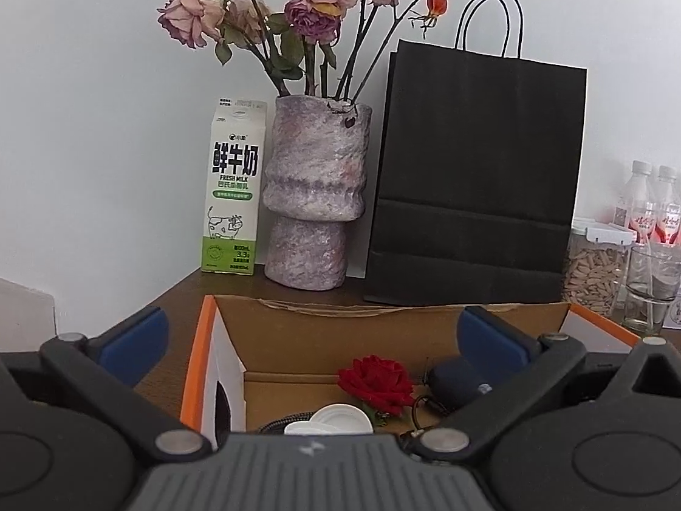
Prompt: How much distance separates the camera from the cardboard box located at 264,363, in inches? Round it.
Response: 13 in

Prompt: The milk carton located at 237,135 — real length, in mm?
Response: 232 mm

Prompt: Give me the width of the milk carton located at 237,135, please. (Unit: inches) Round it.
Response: 3 in

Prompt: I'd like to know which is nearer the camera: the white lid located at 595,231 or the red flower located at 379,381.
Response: the red flower

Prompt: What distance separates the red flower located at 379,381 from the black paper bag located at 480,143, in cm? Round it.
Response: 34 cm

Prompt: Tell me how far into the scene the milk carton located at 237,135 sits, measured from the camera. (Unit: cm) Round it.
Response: 58 cm

